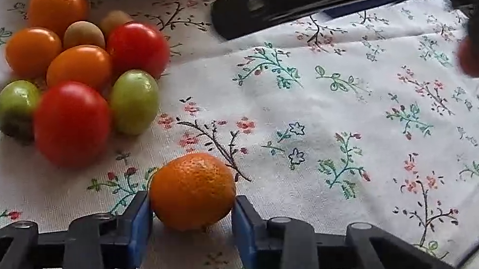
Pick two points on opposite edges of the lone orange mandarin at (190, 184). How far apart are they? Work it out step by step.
Real size ≈ 3.1 cm
Endpoints: (184, 155), (201, 230)
Size in the image = √((201 - 184)² + (230 - 155)²) = 77 px
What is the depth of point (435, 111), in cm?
24.8
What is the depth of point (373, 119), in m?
0.23
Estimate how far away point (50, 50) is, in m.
0.20
